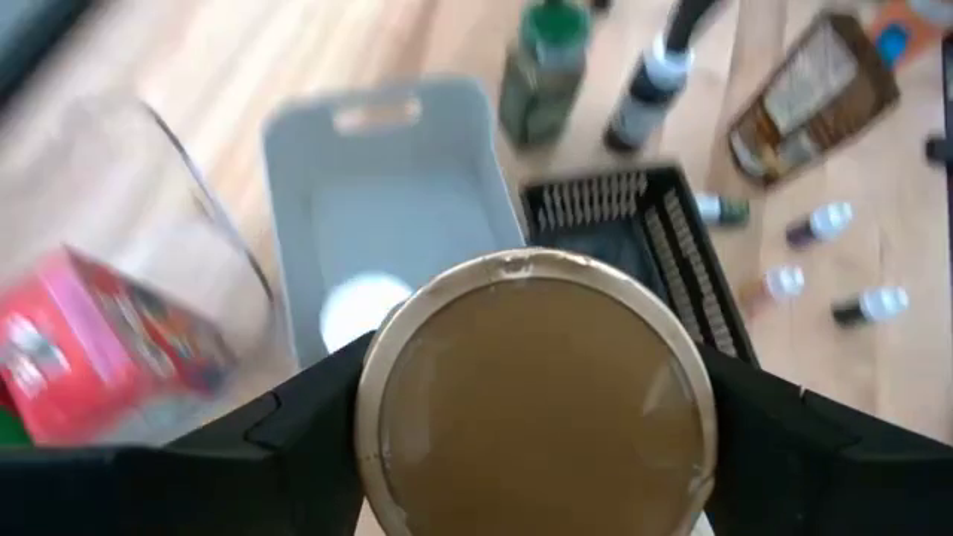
The arm sets a ruler down so it separates the tan lid at (538,407) from the white lid at (785,276). Which side of the ruler is the white lid at (785,276) on in the image, right or left? Right
Name the side of the tan lid at (538,407) where the white lid at (785,276) isn't, right or left. Left
In the OpenGL convention, where the camera looks down the negative z axis, which object has a z value nearer to zero, the white lid at (785,276) or the tan lid at (538,407)? The tan lid
If the robot turns its camera a little to the left, does the red carton at (113,356) move toward the middle of the view? Yes
Which side of centre would the red carton at (113,356) appear on in a copy of this photo wrongly mirrored left-to-right once, right or left? Right
